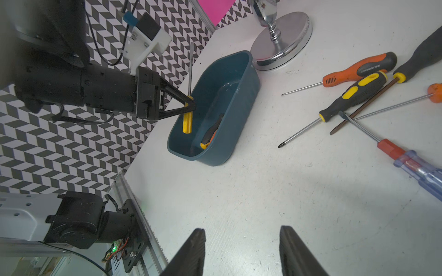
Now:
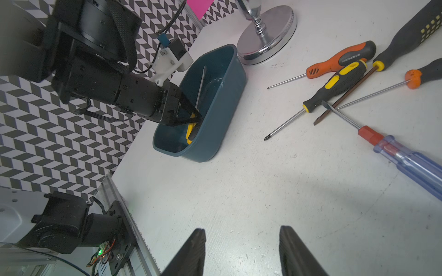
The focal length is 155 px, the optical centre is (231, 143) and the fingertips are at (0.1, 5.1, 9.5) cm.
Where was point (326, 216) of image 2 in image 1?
[342, 228]
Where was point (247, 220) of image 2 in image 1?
[261, 227]
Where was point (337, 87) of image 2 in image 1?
[356, 98]
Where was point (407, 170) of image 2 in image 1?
[430, 186]
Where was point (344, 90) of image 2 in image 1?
[362, 101]
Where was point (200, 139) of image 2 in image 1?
[215, 144]
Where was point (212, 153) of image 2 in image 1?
[225, 158]
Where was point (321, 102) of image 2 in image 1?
[338, 112]
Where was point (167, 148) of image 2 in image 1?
[182, 152]
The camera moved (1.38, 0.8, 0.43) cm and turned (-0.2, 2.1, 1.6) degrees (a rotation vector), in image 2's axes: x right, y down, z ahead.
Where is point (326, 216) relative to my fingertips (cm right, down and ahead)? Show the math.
Match in image 1: (342, 228)
Lens distortion: small
With the camera's turn undone = (342, 228) rotated by (0.2, -2.1, -1.6) degrees = (336, 222)
Shift in x = 336 - 326 = 10 px
Pixels from centre = 336 - 231 = 105 px
Depth = (focal length * move right - pixels from centre * move ahead) / shift = (155 * 1.38 - 105 * 0.43) / 10 = (213.9 - 45.15) / 10 = 168.75 / 10 = 16.9 cm
Right of the camera ≈ 10.3 cm
Down from the camera ≈ 7.4 cm
From the fingertips = (right, down, depth) - fingertips = (10.3, 7.4, 16.9) - (0.1, 5.1, 9.5) = (10.2, 2.3, 7.4) cm
If I closed now, would that point be between the fingertips? no
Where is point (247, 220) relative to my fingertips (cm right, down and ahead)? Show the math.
Match in image 1: (261, 227)
Lens distortion: small
With the camera's turn undone = (261, 227) rotated by (0.2, -2.1, -1.6) degrees = (257, 225)
Shift in x = 257 - 247 = 10 px
Pixels from centre = 257 - 231 = 26 px
Depth = (focal length * move right - pixels from centre * move ahead) / shift = (155 * 1.38 - 26 * 0.43) / 10 = (213.9 - 11.18) / 10 = 202.72 / 10 = 20.3 cm
Right of the camera ≈ 2.1 cm
Down from the camera ≈ 9.4 cm
From the fingertips = (right, down, depth) - fingertips = (2.1, 9.4, 20.3) - (0.1, 5.1, 9.5) = (2.0, 4.3, 10.8) cm
If I closed now, would that point be between the fingertips? no
